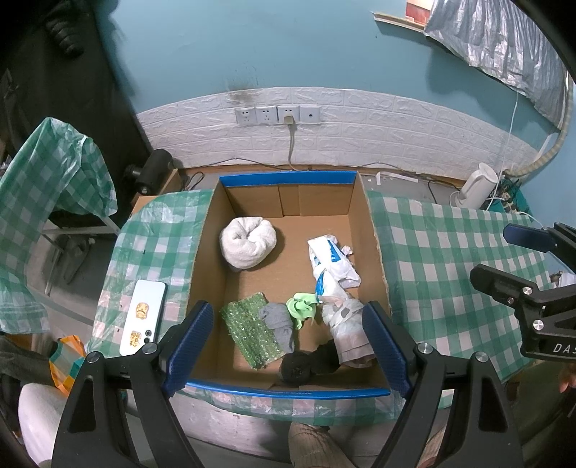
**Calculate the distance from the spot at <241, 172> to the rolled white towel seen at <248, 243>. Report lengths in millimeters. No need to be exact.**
The 3D distance between the spot at <241, 172> and the rolled white towel seen at <248, 243> comes to 782 mm.

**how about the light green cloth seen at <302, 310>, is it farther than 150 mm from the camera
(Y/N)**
Y.

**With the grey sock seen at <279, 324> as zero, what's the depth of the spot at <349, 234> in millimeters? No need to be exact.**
The spot at <349, 234> is farther from the camera than the grey sock seen at <279, 324> by 104 mm.

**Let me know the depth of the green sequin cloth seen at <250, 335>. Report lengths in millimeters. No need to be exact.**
Relative to the camera, the green sequin cloth seen at <250, 335> sits at a depth of 290 mm.

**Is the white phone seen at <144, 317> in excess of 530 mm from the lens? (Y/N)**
N.

